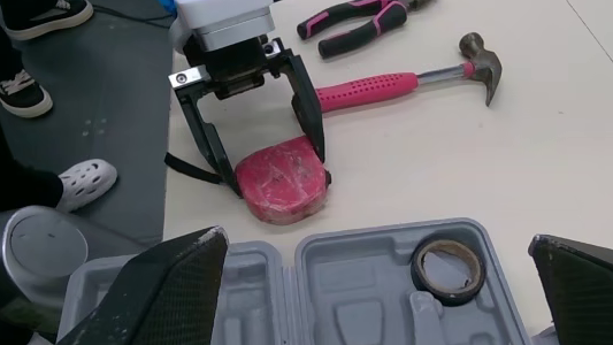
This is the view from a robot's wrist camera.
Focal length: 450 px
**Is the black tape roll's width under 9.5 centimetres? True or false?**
true

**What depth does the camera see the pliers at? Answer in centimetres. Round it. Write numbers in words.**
forty-one centimetres

